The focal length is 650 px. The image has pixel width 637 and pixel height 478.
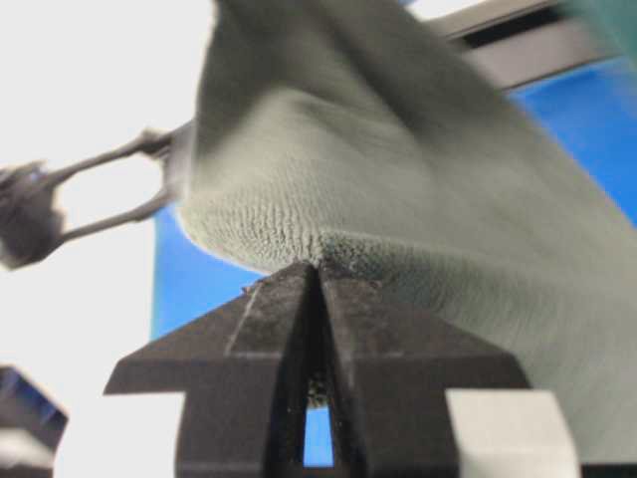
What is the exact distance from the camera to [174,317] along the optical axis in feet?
2.627

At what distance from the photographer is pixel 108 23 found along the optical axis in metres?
1.087

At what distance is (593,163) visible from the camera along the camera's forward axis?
0.762m

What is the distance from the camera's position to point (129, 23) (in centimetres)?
108.8

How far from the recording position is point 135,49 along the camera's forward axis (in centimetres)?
109.0

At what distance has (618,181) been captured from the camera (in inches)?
29.00

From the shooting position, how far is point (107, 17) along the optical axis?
1.086 m

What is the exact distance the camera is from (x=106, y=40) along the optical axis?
1085 mm

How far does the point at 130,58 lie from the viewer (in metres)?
1.095
